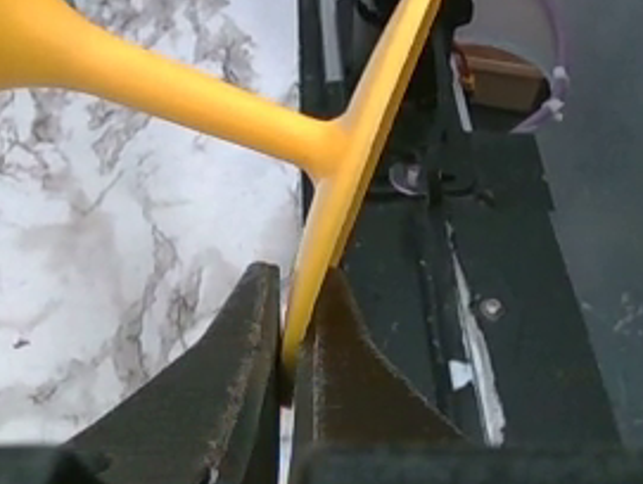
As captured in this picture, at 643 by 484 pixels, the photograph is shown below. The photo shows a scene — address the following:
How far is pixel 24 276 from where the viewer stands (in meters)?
0.491

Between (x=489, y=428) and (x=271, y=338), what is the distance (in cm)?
34.4

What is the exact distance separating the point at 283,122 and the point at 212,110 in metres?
0.011

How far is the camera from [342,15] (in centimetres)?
63.3

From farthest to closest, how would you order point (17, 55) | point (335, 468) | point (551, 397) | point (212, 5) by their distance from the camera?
point (212, 5)
point (551, 397)
point (17, 55)
point (335, 468)

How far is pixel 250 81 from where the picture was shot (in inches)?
23.85

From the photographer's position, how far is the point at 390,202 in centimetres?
53.7

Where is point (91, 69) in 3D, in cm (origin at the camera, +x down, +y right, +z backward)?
(-2.6, -3.5, -14.0)

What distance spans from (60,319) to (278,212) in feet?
0.434

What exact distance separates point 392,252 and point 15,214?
0.210 meters

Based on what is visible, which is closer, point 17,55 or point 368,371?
point 368,371

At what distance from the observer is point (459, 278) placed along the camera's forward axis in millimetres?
499

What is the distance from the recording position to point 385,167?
21.39 inches

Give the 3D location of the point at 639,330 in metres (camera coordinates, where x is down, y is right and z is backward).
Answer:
(0.045, 0.164, -0.481)

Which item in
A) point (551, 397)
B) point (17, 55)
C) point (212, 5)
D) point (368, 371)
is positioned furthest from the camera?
point (212, 5)

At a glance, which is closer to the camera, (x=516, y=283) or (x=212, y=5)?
(x=516, y=283)

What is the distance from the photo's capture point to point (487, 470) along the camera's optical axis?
0.033m

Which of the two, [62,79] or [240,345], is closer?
[240,345]

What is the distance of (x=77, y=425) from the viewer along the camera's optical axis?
43.4 cm

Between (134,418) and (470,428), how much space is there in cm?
37.1

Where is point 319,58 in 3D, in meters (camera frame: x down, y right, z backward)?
(-0.126, -0.001, -0.627)

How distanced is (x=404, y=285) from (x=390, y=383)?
402 millimetres

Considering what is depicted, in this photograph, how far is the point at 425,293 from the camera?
494 mm
